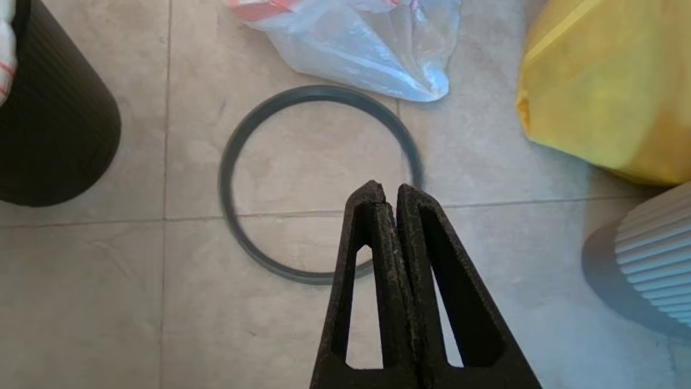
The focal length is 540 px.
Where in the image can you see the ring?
(233, 195)

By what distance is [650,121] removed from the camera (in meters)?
0.536

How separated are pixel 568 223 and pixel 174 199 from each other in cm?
49.8

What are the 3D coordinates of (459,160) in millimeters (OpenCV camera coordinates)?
(146, -43, 689)

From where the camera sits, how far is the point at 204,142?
0.698m

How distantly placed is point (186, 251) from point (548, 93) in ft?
1.564

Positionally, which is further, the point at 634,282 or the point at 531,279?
the point at 531,279

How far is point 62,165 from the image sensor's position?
0.617 metres

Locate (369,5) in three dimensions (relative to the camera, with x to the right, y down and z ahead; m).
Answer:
(0.027, -0.210, 0.606)

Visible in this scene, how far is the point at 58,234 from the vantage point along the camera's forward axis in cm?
66.9

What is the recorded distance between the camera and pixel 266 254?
0.661 meters

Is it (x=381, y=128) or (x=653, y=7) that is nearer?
(x=653, y=7)

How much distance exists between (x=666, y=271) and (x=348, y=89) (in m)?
0.423

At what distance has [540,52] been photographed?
63.7cm

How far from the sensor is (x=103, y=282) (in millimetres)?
653

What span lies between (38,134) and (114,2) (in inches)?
10.96

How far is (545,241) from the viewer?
662 millimetres

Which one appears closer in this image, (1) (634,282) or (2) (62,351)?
(1) (634,282)
